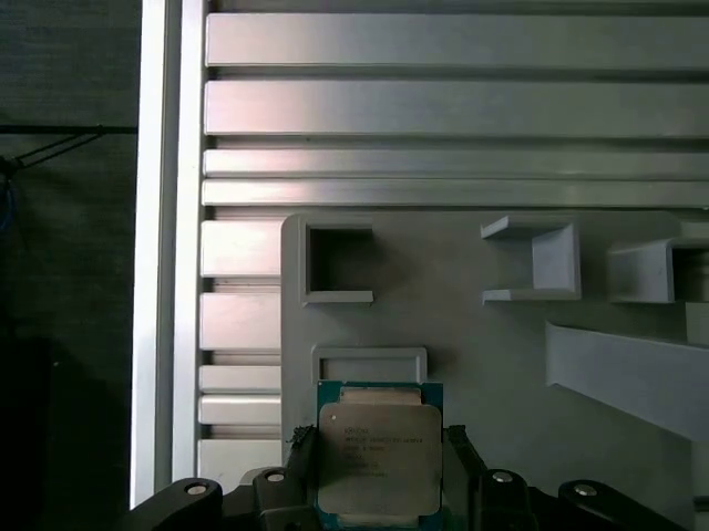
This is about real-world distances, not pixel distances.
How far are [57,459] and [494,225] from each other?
4.058ft

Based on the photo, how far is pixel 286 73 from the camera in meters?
0.251

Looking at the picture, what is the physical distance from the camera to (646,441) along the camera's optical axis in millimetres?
231

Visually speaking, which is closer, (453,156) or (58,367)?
(453,156)

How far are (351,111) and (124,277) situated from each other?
1.011 metres

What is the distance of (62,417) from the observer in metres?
1.051

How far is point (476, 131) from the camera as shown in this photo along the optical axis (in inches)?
9.64

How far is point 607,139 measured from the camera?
0.245m

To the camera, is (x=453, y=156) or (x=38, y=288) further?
(x=38, y=288)

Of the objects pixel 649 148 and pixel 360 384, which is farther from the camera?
pixel 649 148

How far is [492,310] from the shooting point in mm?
234

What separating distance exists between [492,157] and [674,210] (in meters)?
0.107

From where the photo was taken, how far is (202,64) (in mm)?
247

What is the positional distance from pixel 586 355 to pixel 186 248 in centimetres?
20.9

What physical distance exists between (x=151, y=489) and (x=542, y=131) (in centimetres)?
29.3

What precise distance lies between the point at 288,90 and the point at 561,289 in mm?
177

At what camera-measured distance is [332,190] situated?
0.799 ft

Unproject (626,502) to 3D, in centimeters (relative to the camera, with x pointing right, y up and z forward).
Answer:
(6.4, -5.4, 10.1)

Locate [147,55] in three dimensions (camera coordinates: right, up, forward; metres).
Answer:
(-0.116, 0.121, 0.246)

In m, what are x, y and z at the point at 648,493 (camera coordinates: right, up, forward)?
(0.157, -0.119, 0.230)

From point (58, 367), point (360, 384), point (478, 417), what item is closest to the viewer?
point (360, 384)

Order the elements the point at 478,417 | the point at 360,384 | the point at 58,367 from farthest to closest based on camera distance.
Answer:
the point at 58,367, the point at 478,417, the point at 360,384

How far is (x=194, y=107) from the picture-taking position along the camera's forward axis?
0.805ft
